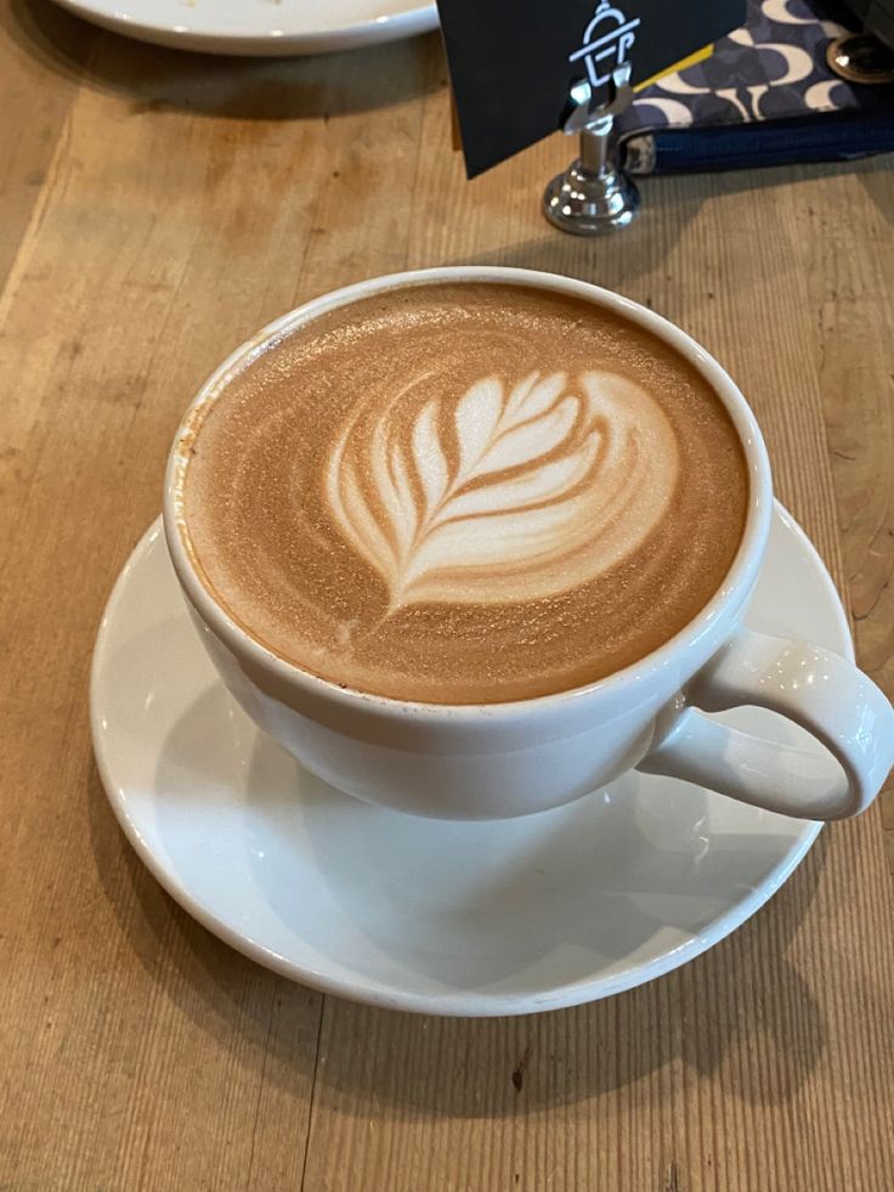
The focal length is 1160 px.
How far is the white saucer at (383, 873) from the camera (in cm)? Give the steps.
Endpoints: (90, 678), (852, 654)
Real span ≈ 14.8 cm
Span in the image = √((852 − 90)² + (678 − 654)²) = 762 px
Distance = focal length × real span ÷ span in the image = 1160 × 14.8 ÷ 762 = 22.5 cm
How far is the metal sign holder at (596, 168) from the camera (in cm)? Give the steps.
Endpoints: (583, 80), (593, 236)
Real span ≈ 4.9 cm
Span in the image = √((593 − 583)² + (236 − 80)²) = 156 px
Distance = focal length × real span ÷ span in the image = 1160 × 4.9 ÷ 156 = 36.4 cm
